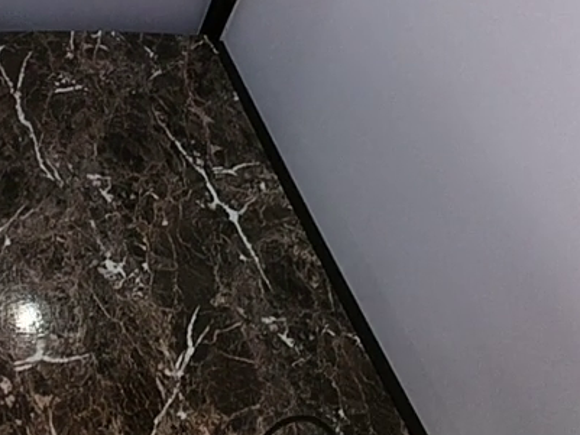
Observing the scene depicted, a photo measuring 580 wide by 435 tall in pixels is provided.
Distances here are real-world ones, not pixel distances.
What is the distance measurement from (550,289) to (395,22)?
1.047 feet

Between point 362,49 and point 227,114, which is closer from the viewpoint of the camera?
point 362,49

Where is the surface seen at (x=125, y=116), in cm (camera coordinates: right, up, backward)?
(-21.2, 12.7, -60.2)

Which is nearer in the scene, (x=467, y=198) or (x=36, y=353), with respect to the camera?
(x=36, y=353)

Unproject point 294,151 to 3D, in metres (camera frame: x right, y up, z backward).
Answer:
(0.006, 0.091, -0.675)

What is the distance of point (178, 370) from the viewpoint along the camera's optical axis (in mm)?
443

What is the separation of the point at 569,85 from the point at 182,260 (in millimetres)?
409

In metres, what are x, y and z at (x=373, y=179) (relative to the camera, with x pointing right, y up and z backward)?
(0.095, 0.043, -0.555)

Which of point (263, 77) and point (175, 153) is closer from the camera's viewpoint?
point (175, 153)

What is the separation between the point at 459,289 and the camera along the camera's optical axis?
472 millimetres

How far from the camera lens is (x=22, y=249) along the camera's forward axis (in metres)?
0.443

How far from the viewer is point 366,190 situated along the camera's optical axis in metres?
0.565

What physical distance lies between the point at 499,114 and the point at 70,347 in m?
0.441

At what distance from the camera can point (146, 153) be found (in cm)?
58.1

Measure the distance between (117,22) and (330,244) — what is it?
500 millimetres

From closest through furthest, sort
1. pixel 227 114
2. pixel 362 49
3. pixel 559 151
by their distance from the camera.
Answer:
pixel 559 151 → pixel 362 49 → pixel 227 114

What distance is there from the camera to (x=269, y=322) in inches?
20.25

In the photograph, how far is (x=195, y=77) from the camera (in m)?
0.704

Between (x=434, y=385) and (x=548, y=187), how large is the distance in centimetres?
25.4

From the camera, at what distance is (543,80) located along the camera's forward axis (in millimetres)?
371

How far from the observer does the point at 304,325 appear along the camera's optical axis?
53.0cm

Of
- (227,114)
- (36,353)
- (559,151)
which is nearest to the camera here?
(559,151)

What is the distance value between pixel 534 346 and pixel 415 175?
212mm
